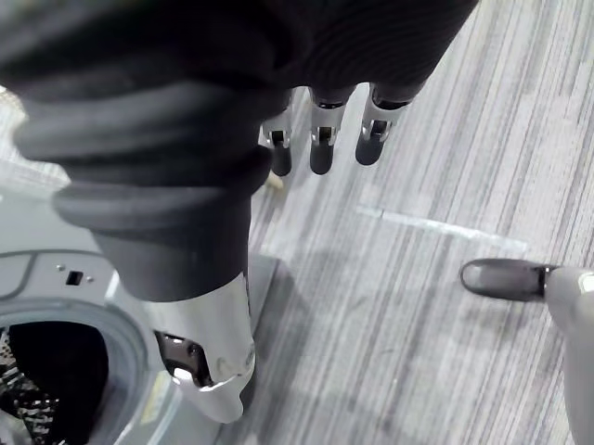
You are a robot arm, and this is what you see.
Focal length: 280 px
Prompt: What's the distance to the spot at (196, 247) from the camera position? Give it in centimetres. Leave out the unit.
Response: 6.1

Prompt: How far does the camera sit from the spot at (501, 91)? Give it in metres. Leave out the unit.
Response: 0.583

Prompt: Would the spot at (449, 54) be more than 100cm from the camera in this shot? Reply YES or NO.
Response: NO.

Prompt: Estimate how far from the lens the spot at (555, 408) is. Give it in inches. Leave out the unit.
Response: 17.3

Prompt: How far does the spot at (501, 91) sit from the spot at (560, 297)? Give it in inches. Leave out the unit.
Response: 17.0

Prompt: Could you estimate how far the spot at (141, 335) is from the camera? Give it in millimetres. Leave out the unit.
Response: 412

